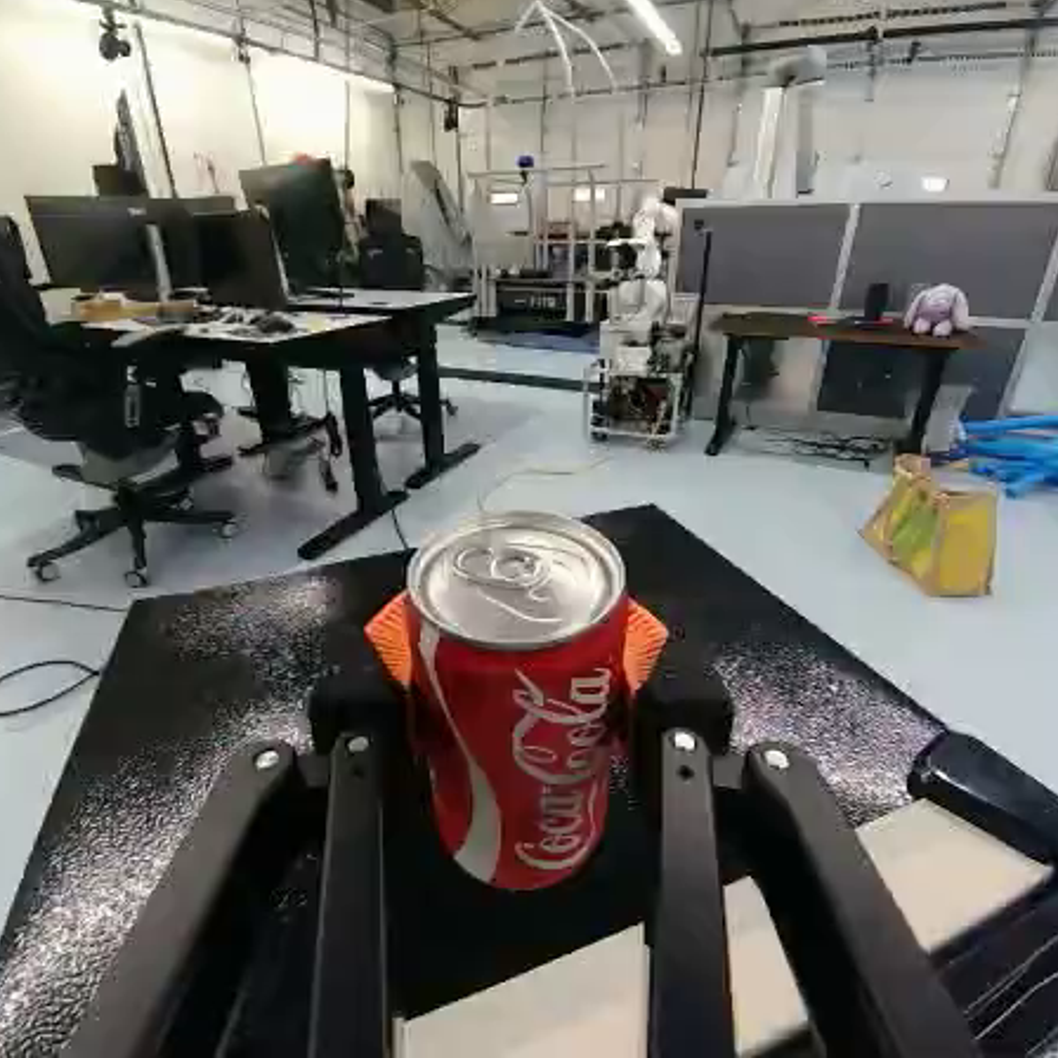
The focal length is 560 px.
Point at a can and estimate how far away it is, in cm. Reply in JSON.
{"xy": [520, 591], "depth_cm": 13.2}
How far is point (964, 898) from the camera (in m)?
0.23
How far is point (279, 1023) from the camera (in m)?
0.21
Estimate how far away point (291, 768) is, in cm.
12.4
